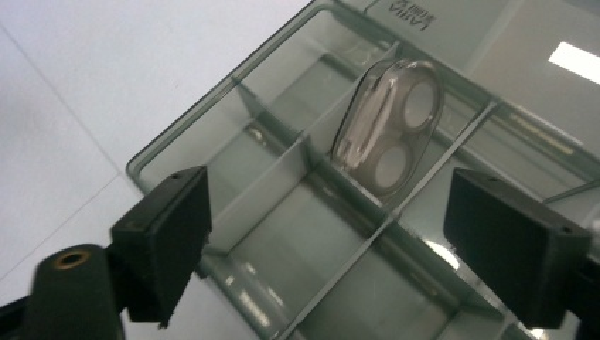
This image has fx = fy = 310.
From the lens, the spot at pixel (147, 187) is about 5 in away.
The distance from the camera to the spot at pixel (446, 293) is 5 in.
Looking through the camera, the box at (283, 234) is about 6 in away.
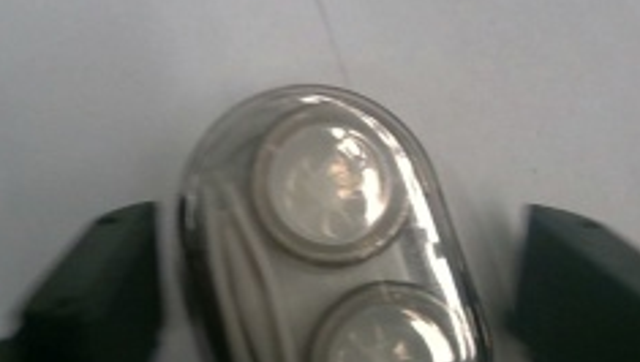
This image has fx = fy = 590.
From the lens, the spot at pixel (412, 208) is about 4 in away.
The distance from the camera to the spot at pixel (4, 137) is 4 in.
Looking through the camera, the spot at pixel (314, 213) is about 4 in away.
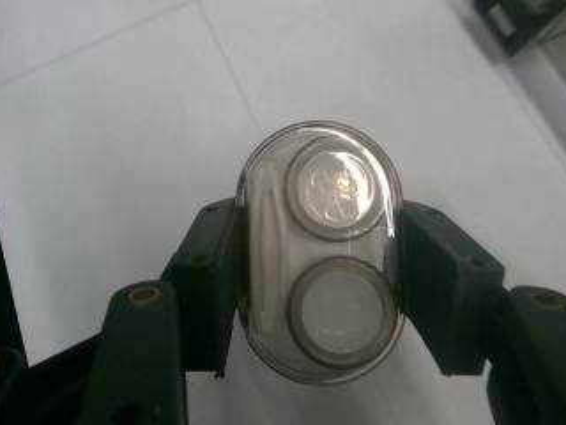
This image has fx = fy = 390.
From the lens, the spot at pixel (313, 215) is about 3 in away.
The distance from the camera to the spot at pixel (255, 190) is 3 in.
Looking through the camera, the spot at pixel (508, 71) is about 6 in away.
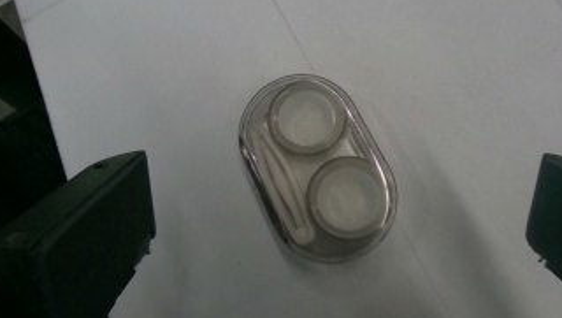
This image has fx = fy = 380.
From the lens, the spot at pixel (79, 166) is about 6 in away.
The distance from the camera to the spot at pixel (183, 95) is 6 in.
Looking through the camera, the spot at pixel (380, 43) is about 6 in away.
